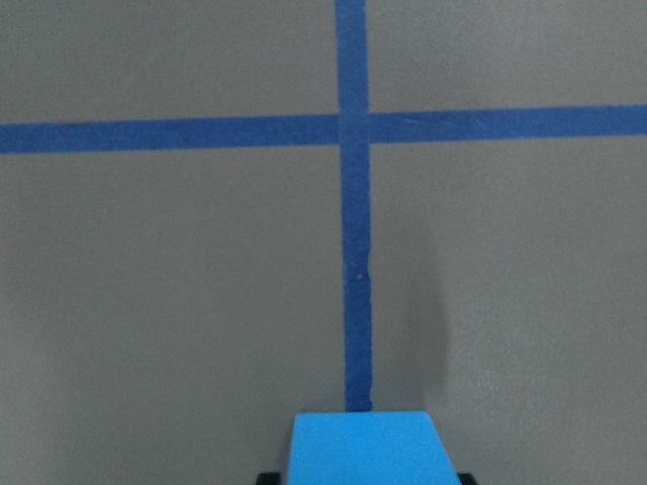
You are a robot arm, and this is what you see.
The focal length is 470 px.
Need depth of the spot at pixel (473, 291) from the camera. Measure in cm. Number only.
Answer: 16.1
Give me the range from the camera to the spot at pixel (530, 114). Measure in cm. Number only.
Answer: 15.3
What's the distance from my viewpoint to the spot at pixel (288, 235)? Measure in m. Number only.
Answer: 0.159
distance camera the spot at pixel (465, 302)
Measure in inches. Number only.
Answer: 6.4
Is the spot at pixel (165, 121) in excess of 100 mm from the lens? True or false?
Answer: true
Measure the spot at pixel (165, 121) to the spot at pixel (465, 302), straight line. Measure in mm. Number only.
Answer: 119
